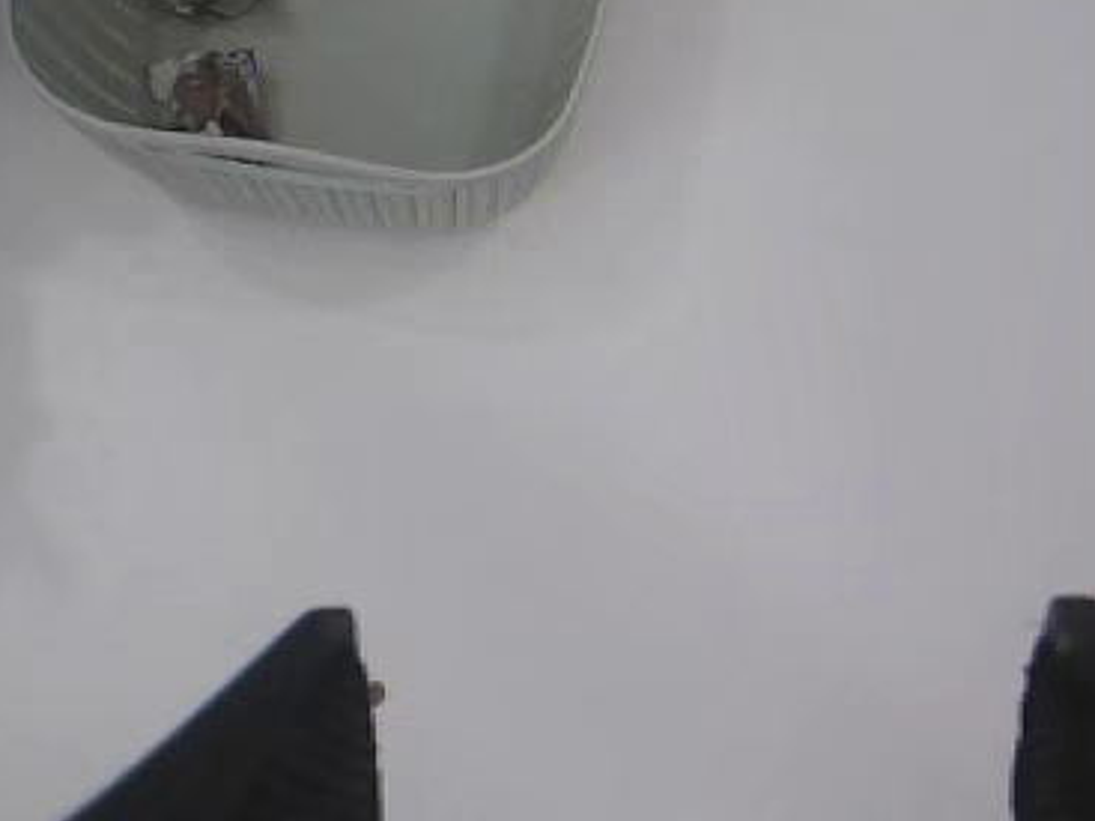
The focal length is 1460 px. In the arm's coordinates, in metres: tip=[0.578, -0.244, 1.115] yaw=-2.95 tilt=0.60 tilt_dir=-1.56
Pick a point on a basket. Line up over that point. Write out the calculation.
Basket: at (317, 156)
Spot straight below the gripper: (543, 596)
Error right in the picture ~ -0.061 m
Error up in the picture ~ 0.112 m
Picture right, in the arm's axes = (cos(yaw), sin(yaw)) = (cos(-2.95), sin(-2.95)) = (-0.982, -0.190)
Picture up, in the arm's axes = (-sin(yaw), cos(yaw)) = (0.190, -0.982)
Move = error right * picture right + error up * picture up = -0.061 * (-0.982, -0.190) + 0.112 * (0.190, -0.982) = (0.081, -0.098) m
New position = tip + move = (0.578, -0.244) + (0.081, -0.098) = (0.659, -0.342) m
Distance to move = sqrt(0.081**2 + (-0.098)**2) = 0.127 m
Already lined up (within 0.02 m)? 0.127 >= 0.02, so no
